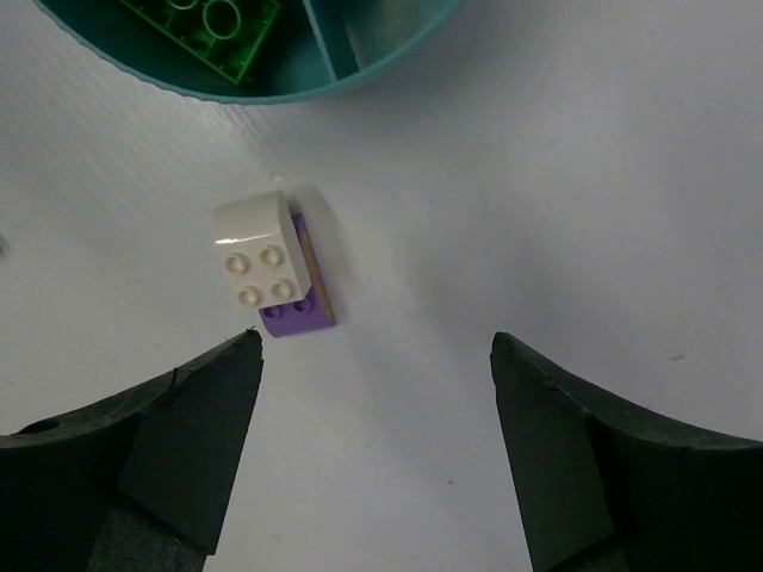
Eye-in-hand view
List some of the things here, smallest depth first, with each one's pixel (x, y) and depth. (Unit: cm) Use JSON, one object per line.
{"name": "teal plastic bowl", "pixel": [236, 51], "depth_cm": 16.6}
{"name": "white toy brick", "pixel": [260, 250], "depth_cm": 20.2}
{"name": "purple toy brick", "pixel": [315, 311], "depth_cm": 23.6}

